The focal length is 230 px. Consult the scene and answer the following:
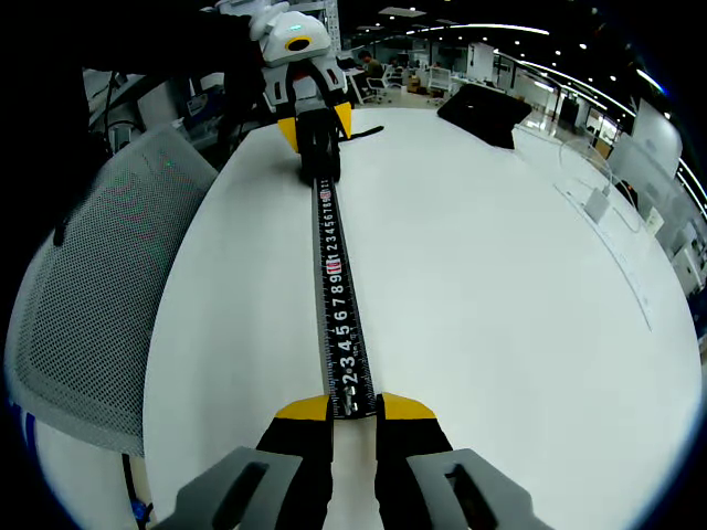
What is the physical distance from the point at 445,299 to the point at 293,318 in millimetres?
110

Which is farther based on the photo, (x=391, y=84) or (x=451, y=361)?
(x=391, y=84)

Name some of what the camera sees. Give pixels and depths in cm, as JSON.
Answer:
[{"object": "case", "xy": [318, 137], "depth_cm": 22.3}, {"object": "blade", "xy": [334, 299], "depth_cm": 15.6}]

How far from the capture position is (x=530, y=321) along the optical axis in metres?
0.14

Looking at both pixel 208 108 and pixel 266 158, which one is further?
pixel 208 108

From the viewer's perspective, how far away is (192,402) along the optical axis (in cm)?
12.1

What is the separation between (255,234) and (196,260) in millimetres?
73

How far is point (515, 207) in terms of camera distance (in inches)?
8.74

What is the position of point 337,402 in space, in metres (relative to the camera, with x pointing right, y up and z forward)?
(-0.010, -0.064, 0.111)

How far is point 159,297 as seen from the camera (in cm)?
20.3

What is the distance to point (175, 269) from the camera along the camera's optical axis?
0.20m

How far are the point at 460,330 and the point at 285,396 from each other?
12.2cm

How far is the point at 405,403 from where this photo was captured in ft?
0.30

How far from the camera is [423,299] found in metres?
0.16

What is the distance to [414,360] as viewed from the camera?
0.14m

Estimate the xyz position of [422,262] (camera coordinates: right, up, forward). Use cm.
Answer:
(5.3, 1.4, 18.2)

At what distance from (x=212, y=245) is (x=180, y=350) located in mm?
117

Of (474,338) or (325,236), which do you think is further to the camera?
(325,236)
